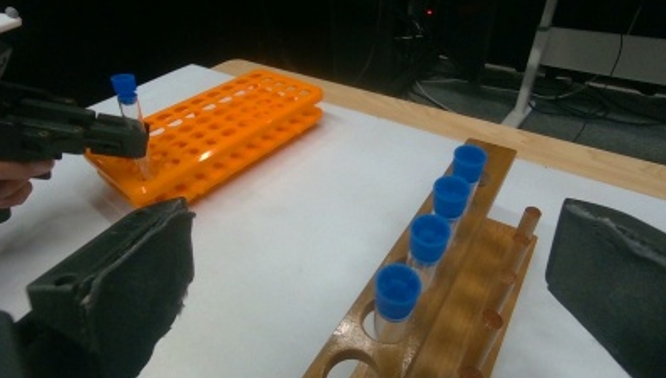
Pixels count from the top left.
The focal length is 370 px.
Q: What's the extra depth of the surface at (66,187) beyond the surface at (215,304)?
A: roughly 4.9 inches
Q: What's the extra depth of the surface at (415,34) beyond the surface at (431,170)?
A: roughly 57.0 inches
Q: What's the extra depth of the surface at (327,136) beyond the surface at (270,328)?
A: roughly 7.5 inches
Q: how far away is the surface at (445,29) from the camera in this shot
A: roughly 77.2 inches
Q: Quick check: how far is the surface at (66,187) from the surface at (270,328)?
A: roughly 12.0 inches
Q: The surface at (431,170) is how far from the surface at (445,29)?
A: roughly 73.1 inches
